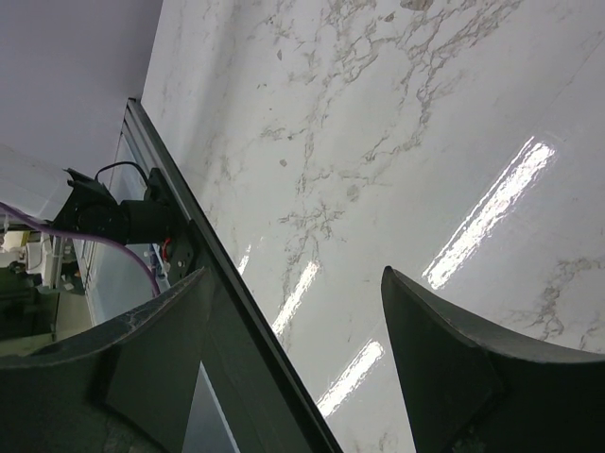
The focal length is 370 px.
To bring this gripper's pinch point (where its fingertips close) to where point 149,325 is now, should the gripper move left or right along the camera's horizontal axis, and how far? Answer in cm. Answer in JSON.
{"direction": "left", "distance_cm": 3.5}

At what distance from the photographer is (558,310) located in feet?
0.61

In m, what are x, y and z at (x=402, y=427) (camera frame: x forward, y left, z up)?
(0.255, -0.071, -0.140)

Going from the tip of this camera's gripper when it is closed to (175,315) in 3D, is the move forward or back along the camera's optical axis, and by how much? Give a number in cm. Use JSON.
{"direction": "back", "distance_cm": 4.2}

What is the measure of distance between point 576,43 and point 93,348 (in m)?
0.23

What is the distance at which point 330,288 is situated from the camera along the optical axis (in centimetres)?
30.7

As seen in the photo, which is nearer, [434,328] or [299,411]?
[434,328]

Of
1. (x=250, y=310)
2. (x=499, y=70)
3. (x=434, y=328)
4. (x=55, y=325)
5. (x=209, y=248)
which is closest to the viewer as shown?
(x=434, y=328)

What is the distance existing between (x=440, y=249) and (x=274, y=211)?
176mm

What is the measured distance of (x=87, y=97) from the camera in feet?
2.21

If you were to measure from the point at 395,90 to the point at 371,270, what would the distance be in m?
0.13

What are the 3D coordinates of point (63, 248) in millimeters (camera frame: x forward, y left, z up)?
(1319, 853, -77)

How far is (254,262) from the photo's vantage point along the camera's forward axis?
1.280ft

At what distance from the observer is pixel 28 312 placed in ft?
19.80

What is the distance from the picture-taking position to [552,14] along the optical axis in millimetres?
186

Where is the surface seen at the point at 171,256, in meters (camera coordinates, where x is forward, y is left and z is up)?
(0.531, 0.186, -0.042)

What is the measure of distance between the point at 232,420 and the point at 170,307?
0.38 metres

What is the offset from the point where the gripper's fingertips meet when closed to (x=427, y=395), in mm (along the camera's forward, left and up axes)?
(-51, -36, -25)

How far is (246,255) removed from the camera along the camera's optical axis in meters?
0.40

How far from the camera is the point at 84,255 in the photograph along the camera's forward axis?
1.02 meters

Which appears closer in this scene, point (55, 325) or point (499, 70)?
point (499, 70)

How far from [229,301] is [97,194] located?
20.8 cm

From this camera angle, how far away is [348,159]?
290mm

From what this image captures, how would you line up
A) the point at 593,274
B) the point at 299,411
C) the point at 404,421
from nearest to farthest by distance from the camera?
1. the point at 593,274
2. the point at 404,421
3. the point at 299,411

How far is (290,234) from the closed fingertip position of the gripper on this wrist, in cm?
19.7

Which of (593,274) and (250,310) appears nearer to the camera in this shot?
(593,274)

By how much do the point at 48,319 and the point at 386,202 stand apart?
736.7 cm
